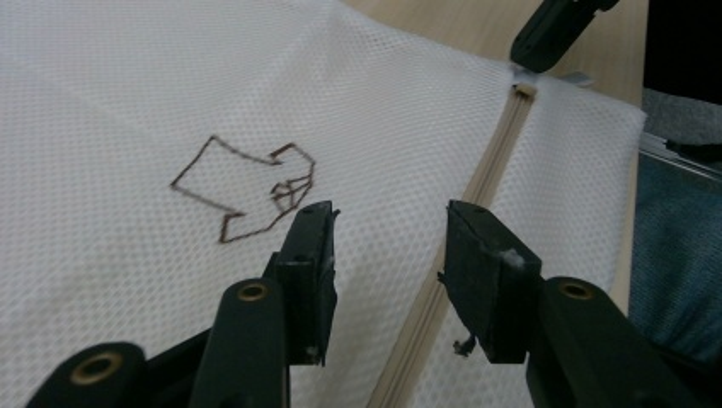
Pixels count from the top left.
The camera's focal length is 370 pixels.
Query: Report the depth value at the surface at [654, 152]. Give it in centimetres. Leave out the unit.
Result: 102.6
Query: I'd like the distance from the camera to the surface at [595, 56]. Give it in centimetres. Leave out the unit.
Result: 25.8
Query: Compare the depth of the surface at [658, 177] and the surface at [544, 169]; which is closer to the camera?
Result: surface at [544, 169]
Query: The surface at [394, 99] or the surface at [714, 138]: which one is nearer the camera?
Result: surface at [394, 99]
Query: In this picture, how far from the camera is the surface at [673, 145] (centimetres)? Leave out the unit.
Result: 102.7
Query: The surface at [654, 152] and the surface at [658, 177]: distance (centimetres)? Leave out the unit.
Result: 98.1
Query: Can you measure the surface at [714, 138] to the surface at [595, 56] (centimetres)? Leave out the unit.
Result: 120.6
